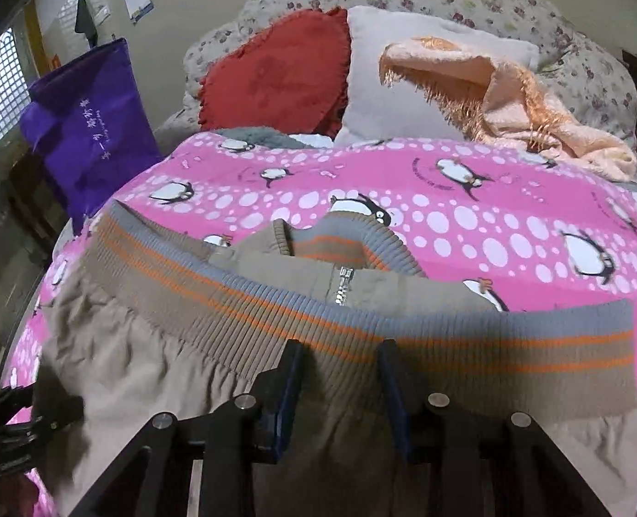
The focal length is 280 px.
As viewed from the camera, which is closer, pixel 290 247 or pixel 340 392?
pixel 340 392

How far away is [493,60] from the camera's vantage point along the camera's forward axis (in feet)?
0.84

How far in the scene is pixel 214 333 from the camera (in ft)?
0.42

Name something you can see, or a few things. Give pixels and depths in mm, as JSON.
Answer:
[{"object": "peach fringed cloth", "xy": [493, 85], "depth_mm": 289}, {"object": "red cushion", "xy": [278, 76], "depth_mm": 505}, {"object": "zipper", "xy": [342, 287], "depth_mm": 134}]

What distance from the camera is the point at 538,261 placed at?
14.9cm

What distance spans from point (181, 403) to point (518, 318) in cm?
15.7

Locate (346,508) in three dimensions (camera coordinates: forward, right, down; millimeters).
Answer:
(71, 8, 90)

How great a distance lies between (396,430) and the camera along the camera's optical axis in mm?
68

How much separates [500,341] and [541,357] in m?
0.02

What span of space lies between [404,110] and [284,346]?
18.14 inches

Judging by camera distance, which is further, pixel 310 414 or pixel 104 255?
pixel 104 255

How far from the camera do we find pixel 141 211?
0.23m

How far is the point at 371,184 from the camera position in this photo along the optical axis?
23.4 centimetres

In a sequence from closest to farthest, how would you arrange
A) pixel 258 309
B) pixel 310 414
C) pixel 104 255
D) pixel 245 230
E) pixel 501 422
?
pixel 501 422 < pixel 310 414 < pixel 258 309 < pixel 104 255 < pixel 245 230

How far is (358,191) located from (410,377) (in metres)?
0.18

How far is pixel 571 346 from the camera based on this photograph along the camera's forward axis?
8.2 centimetres

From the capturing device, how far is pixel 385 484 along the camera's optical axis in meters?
0.08

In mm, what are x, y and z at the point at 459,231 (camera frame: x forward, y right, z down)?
(180, 99, -20)
